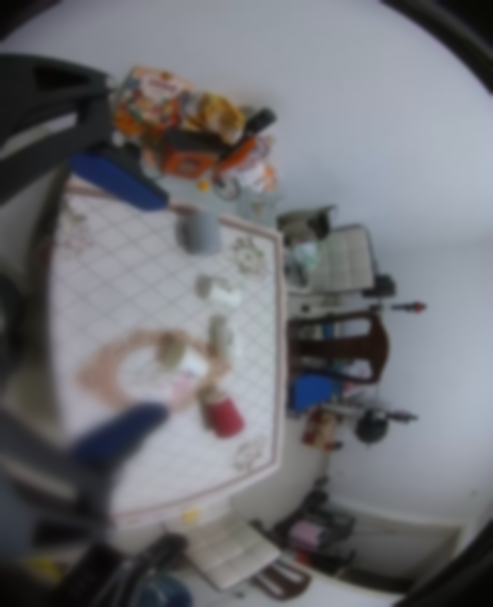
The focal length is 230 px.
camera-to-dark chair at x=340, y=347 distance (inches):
48.4
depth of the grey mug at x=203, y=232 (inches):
21.2
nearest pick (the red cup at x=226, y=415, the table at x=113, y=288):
table
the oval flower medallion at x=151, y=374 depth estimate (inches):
20.0
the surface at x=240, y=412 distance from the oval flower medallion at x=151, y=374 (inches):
12.4
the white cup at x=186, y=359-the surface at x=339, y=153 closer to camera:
white cup at x=186, y=359
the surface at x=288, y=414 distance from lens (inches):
70.7
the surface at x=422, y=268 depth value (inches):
64.7
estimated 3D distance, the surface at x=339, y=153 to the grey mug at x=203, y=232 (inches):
24.1
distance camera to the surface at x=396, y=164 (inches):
25.2
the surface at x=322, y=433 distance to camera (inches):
75.3
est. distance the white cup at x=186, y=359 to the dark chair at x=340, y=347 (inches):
40.6
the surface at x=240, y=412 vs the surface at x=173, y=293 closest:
surface at x=173, y=293
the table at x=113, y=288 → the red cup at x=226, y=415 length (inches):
16.3
